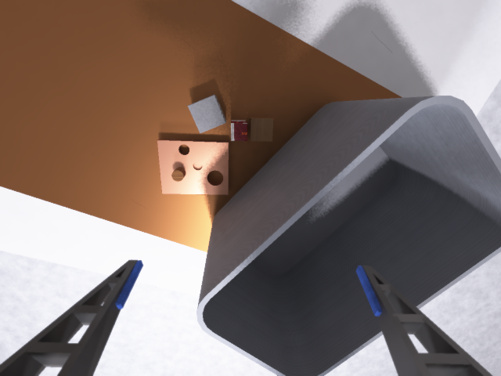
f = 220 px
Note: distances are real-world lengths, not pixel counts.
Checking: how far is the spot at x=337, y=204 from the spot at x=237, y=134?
23 centimeters
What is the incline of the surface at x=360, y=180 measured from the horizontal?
0°
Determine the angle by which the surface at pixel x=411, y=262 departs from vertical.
0°
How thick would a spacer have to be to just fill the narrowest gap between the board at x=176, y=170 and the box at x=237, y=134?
1 centimeter
